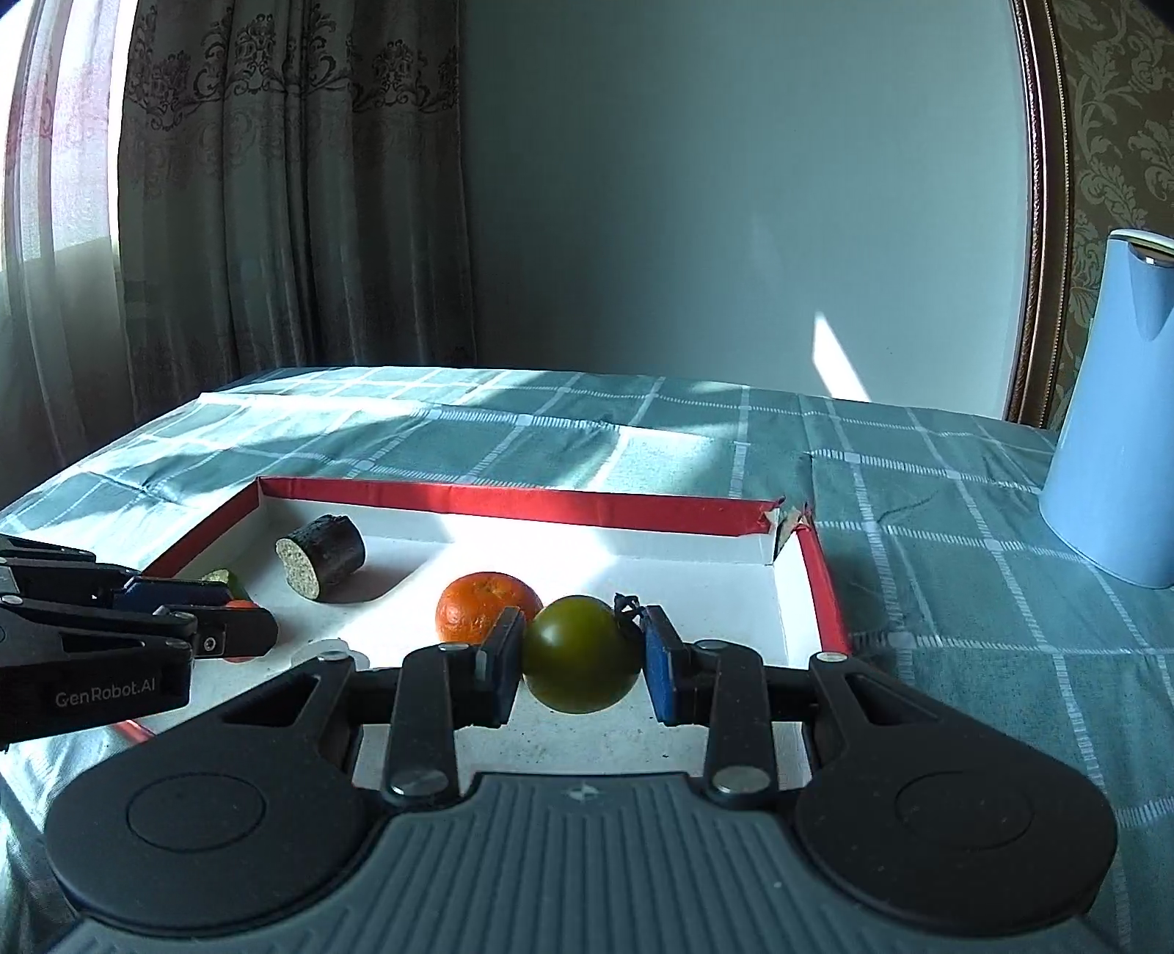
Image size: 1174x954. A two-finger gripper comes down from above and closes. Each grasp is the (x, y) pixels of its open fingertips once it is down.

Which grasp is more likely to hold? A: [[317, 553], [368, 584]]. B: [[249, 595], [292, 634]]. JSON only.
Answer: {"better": "A", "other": "misses"}

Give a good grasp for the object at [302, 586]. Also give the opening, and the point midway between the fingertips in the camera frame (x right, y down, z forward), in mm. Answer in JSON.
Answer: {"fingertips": [[269, 589], [386, 553]], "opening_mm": 67, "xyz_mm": [-131, 42, 259]}

